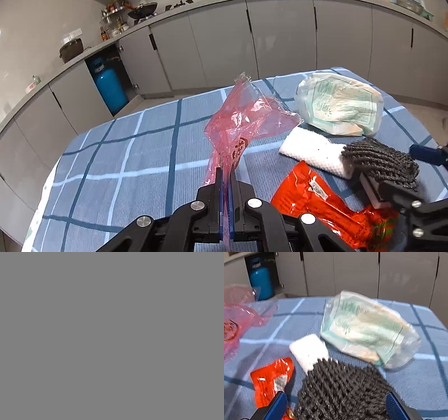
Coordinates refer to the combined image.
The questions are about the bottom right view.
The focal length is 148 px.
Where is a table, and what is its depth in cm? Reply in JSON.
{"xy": [443, 379], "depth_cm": 18.2}
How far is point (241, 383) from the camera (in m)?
0.198
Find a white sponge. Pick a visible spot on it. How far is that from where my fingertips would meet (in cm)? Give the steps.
Where the fingertips would meet: pixel (336, 395), depth ≈ 12.9 cm
White sponge: pixel (309, 351), depth ≈ 22.0 cm
Ahead = object depth - fingertip depth = 22.0 - 12.9 = 9.1 cm
Right of the fingertips ≈ -4.0 cm
Down from the fingertips ≈ -4.2 cm
Distance = √(ahead² + right² + down²) = √(9.1² + (-4.0)² + (-4.2)²) = 10.8 cm
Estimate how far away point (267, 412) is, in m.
0.082
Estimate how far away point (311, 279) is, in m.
1.368
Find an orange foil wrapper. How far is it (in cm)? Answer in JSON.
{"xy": [274, 379], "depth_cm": 18.3}
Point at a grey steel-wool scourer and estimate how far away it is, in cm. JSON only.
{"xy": [342, 394], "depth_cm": 12.8}
